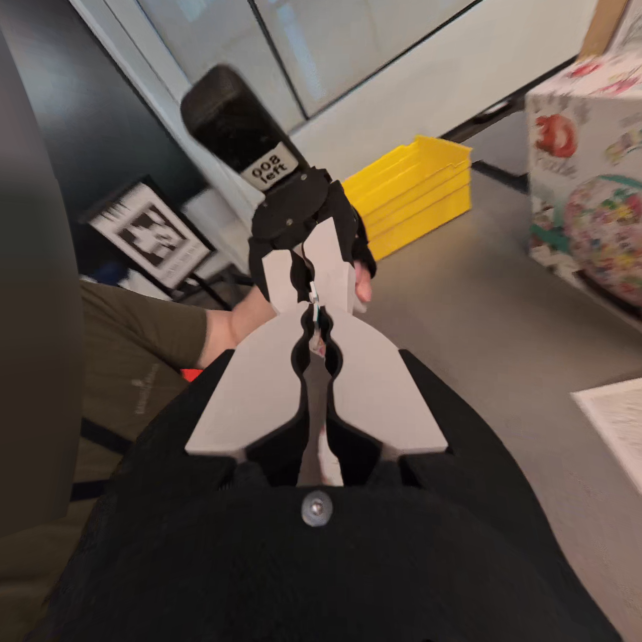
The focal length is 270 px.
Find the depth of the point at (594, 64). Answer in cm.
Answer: 21.4 cm
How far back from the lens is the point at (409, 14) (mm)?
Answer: 2093 mm
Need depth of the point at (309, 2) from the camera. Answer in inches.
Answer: 79.5 in
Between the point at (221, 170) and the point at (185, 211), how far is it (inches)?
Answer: 20.5 in
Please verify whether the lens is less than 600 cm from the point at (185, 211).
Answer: Yes
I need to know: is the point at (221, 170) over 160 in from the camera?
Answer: No
